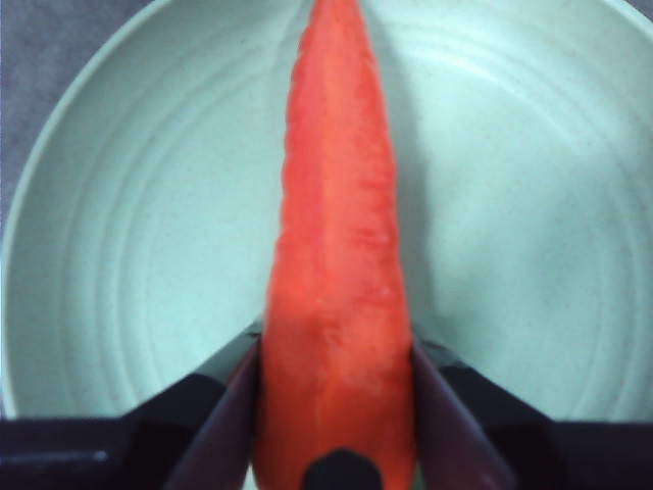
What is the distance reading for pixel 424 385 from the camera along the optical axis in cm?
10.6

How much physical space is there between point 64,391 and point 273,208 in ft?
0.259

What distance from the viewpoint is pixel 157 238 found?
0.149m

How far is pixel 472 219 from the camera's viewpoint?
136 millimetres

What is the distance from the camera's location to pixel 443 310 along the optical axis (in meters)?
0.134

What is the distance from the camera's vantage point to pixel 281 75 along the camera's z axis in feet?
0.491

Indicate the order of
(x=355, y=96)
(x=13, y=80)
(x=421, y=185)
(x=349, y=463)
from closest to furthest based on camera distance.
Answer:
(x=349, y=463), (x=355, y=96), (x=421, y=185), (x=13, y=80)

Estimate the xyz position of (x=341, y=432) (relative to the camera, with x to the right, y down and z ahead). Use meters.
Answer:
(0.001, 0.039, 0.095)

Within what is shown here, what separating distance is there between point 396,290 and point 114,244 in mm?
93

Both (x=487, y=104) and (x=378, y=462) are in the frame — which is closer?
(x=378, y=462)

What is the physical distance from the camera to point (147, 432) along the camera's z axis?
0.061 meters

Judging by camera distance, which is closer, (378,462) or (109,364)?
(378,462)

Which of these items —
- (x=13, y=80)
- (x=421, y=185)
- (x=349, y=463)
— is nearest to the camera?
(x=349, y=463)

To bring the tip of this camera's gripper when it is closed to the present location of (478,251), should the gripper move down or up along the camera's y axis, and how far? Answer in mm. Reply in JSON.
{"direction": "up", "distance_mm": 24}

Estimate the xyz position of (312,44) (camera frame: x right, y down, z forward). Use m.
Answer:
(-0.006, -0.052, 0.121)

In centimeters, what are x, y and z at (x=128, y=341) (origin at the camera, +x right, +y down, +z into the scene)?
(-6.5, 3.1, 14.6)

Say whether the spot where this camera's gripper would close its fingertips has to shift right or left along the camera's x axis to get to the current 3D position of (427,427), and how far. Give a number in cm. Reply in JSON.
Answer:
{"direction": "right", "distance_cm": 2.1}

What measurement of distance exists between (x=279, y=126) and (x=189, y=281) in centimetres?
5.7

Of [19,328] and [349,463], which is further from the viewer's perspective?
[19,328]

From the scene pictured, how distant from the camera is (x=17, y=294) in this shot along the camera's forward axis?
0.414 ft

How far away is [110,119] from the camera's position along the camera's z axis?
0.138 m

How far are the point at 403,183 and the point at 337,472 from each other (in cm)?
8.4

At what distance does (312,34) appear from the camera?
0.123 m

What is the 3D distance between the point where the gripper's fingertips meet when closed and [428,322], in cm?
2.8

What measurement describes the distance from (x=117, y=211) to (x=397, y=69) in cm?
9.9

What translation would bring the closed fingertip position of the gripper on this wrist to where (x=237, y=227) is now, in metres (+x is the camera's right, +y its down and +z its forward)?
(-0.031, -0.031, 0.012)

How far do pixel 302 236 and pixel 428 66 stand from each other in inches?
2.88
